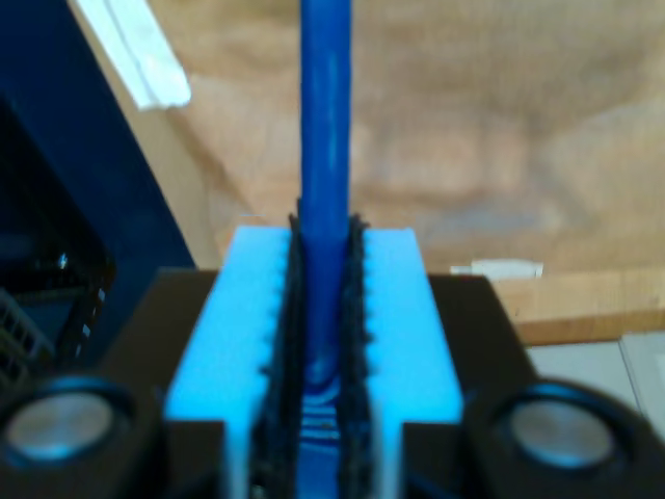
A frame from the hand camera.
(1) Which is nearer to the camera, would you say: point (201,296) or point (255,194)?
Solution: Point (201,296).
(2) Point (507,154) — depth?
Solution: 46 cm.
(3) Let me know how far beyond point (117,125) point (599,285) sits along the viewing direction.
Solution: 16 cm.
(4) Tell which is farther away: point (232,191) or point (33,268).
Solution: Point (33,268).
